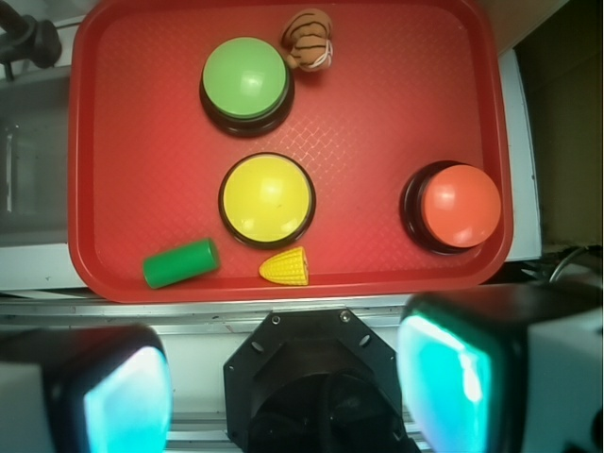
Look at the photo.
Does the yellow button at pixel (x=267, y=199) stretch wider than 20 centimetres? No.
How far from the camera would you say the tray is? 29.4 centimetres.
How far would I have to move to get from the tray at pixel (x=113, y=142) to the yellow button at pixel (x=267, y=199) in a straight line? 16.5 centimetres.
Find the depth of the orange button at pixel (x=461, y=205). 26.5 centimetres.
